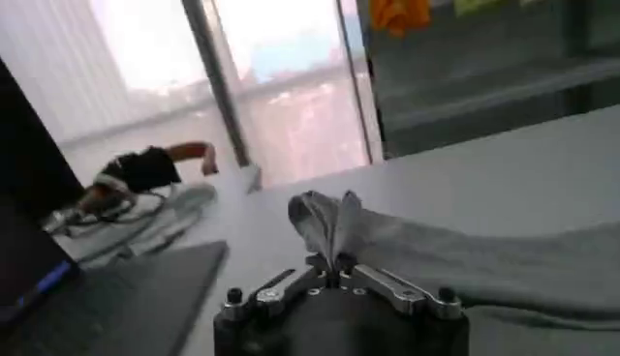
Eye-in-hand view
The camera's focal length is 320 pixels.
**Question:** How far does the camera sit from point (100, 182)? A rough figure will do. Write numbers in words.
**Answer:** one hundred forty-three centimetres

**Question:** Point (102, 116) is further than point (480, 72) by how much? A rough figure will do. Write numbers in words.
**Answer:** forty centimetres

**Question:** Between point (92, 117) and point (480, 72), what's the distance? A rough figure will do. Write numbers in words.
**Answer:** two hundred five centimetres

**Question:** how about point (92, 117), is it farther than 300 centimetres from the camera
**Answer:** no

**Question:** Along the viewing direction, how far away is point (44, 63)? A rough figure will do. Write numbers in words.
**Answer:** one hundred seventy-one centimetres

